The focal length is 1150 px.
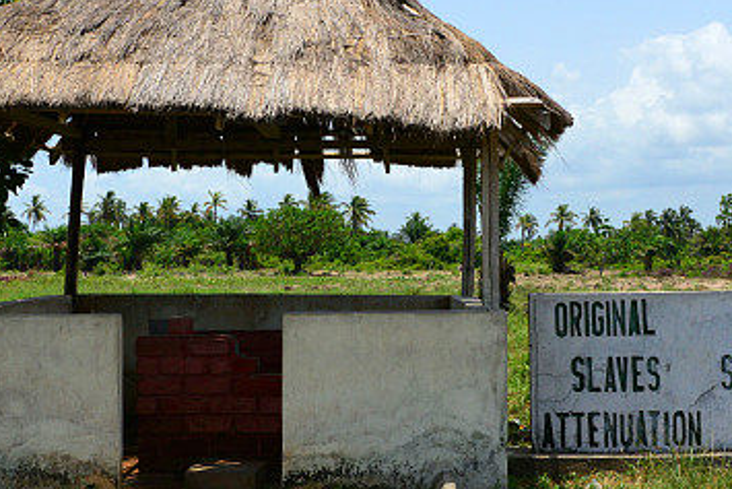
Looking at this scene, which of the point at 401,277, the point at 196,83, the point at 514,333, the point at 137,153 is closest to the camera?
the point at 196,83

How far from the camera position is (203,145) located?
10.6 metres

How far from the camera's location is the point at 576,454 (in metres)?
8.15

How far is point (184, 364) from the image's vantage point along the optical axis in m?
8.26

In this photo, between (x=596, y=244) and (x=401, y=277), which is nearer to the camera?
(x=401, y=277)

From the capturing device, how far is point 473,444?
292 inches

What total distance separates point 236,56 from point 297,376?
2124mm

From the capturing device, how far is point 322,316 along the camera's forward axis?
735 centimetres

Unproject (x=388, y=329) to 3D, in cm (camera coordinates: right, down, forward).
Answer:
(15, 54, 741)

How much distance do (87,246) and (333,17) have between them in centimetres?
3849

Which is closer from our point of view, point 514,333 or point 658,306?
point 658,306

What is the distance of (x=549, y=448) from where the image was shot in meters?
8.23

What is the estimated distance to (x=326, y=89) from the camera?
7318 mm

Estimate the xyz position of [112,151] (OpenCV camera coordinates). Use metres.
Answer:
(-2.36, -0.87, 10.67)

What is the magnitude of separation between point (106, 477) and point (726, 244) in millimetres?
46523

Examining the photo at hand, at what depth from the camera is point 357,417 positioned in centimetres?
739

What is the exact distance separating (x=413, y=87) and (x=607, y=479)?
2962mm

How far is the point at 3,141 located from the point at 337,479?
14.4 feet

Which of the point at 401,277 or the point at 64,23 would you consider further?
the point at 401,277

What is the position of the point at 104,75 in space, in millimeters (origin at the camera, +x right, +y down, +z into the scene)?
(-1686, -1090, 7375)

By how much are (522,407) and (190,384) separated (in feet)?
11.8

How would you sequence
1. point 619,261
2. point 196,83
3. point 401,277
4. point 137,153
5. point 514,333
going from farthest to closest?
point 619,261 → point 401,277 → point 514,333 → point 137,153 → point 196,83

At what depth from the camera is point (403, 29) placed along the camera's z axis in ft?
26.1
